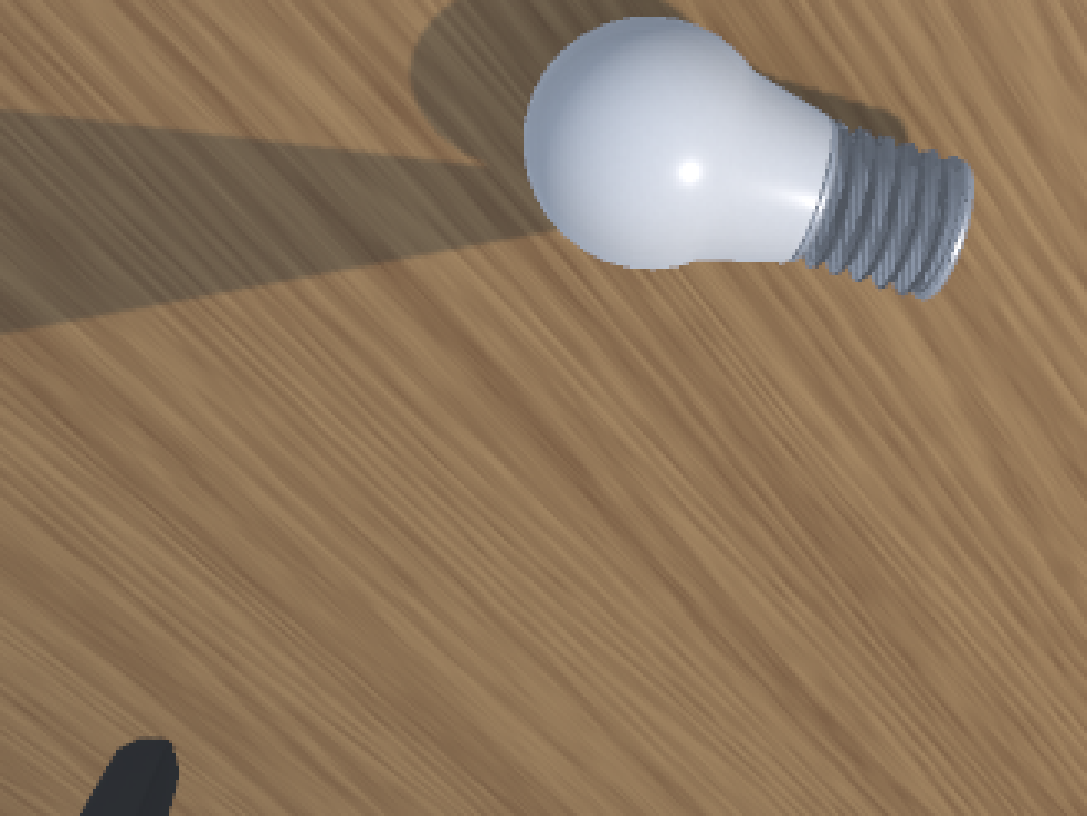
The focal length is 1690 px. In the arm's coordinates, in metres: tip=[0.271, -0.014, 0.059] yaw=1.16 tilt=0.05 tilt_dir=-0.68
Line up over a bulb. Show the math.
Bulb: pixel (730, 167)
Spot straight below the gripper: (757, 258)
Gap right in the image ≈ -0.002 m
Gap up in the image ≈ 0.013 m
Image right, in the arm's axes = (cos(yaw), sin(yaw)) = (cos(1.16), sin(1.16)) = (0.399, 0.917)
Image up, in the arm's axes = (-sin(yaw), cos(yaw)) = (-0.917, 0.399)
Move = gap right × image right + gap up × image up = -0.002 × (0.399, 0.917) + 0.013 × (-0.917, 0.399) = (-0.013, 0.003) m
Goal = tip + move = (0.271, -0.014) + (-0.013, 0.003) = (0.258, -0.011) m
Distance to move = √((-0.013)² + 0.003²) = 0.013 m
Already lined up (within 0.02 m)? 0.013 < 0.02, so yes
